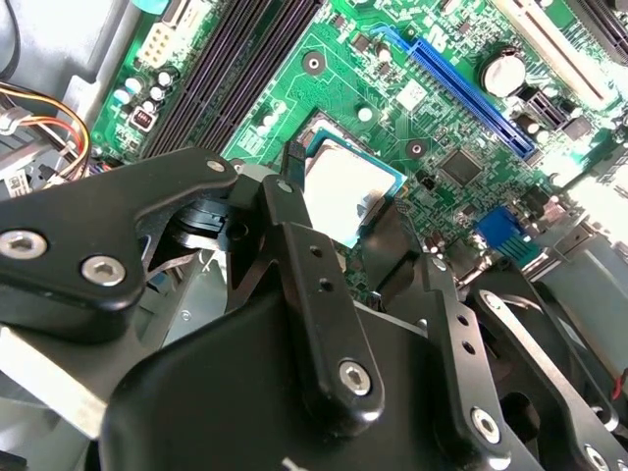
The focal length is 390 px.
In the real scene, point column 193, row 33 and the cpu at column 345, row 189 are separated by twelve centimetres, point to point.
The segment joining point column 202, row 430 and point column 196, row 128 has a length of nineteen centimetres.
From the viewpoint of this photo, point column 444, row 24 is nineteen centimetres away.
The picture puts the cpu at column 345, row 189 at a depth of fifteen centimetres.
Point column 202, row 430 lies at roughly five centimetres from the camera.
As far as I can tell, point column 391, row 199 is fifteen centimetres from the camera.
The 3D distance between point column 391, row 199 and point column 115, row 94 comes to sixteen centimetres.
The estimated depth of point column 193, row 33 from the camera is nineteen centimetres.
